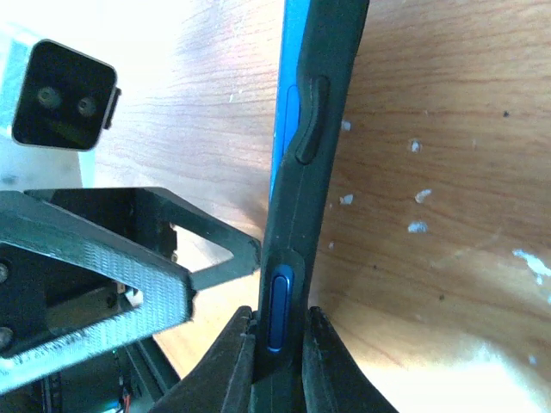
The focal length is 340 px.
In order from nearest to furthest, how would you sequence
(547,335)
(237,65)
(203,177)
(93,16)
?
(547,335) < (237,65) < (203,177) < (93,16)

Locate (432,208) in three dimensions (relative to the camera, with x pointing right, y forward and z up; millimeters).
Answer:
(51, 109, -1)

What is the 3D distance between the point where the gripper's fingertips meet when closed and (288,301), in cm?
2.4

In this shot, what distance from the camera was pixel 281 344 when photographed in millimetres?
71

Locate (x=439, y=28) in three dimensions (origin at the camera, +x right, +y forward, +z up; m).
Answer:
(0.052, 0.106, 0.056)

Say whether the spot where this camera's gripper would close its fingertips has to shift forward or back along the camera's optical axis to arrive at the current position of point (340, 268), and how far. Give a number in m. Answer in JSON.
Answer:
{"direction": "forward", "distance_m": 0.043}

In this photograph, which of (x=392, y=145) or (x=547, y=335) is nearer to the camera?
(x=547, y=335)

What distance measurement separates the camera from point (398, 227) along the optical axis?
118 mm

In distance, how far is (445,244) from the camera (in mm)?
106

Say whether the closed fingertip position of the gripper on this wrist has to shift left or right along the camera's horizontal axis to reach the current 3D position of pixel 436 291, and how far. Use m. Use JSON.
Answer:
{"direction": "right", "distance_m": 0.051}

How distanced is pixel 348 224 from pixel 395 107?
48 mm

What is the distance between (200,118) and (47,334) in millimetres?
158

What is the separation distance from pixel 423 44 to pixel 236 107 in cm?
11.2

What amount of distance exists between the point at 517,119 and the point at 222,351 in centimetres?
9.5

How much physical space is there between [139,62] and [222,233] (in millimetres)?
249

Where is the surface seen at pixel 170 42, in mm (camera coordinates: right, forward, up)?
(-84, 269, 131)

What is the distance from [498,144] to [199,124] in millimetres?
185

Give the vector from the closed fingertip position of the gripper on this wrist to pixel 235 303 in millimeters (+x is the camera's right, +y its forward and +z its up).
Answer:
(-25, 105, -26)

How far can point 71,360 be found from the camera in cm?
10.7

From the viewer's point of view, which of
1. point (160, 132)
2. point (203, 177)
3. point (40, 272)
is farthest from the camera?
point (160, 132)

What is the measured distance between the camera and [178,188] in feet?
0.86

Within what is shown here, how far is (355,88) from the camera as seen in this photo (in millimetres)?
131

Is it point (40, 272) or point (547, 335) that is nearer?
point (547, 335)

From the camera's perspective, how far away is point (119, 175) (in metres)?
0.39

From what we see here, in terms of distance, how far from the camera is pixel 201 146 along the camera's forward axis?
23.2 centimetres

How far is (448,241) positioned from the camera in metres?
0.10

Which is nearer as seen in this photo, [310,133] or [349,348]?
[310,133]
